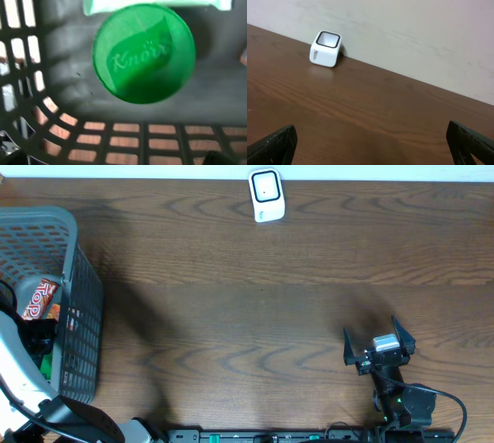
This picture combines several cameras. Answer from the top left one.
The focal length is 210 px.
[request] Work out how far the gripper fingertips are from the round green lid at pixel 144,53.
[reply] About 72 millimetres.
